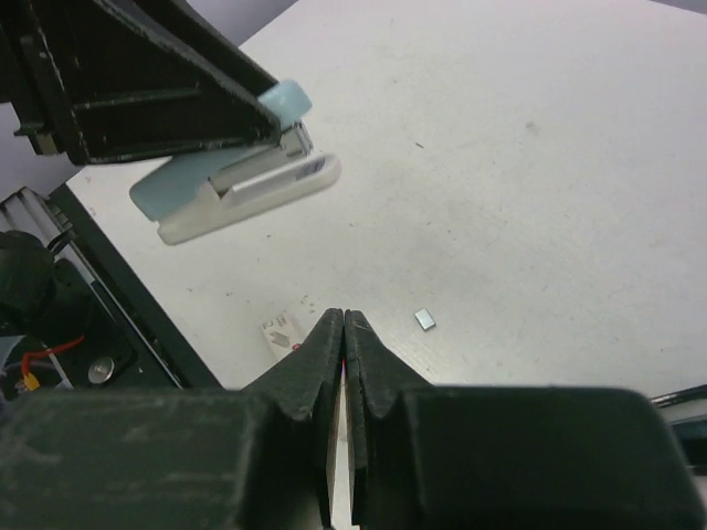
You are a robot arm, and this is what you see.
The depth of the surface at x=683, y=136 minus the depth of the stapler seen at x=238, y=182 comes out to 9.2 inches.
